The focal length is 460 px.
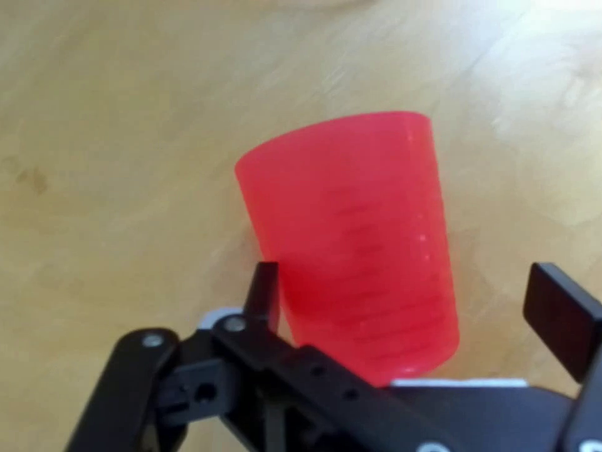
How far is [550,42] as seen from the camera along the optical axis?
0.211m

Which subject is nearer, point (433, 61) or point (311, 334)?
point (311, 334)

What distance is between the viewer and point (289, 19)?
0.232m

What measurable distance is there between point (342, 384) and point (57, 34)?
0.249m

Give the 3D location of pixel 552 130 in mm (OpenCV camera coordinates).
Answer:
(113, -43, 203)

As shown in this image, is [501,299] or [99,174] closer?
[501,299]

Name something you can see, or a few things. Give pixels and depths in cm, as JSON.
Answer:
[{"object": "red cup", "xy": [360, 238], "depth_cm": 14.7}]

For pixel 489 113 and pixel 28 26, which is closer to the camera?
pixel 489 113

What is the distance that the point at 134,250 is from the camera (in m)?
0.219

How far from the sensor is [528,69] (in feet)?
0.689

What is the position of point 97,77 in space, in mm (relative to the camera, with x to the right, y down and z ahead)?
(-104, -76, 239)

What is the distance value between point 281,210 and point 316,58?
4.19 inches

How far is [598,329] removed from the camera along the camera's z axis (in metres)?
0.120

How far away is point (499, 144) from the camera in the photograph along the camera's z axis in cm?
20.5

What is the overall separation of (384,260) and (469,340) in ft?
0.237

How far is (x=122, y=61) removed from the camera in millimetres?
239

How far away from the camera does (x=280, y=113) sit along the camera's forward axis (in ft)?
0.728

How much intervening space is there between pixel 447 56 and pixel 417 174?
0.096m
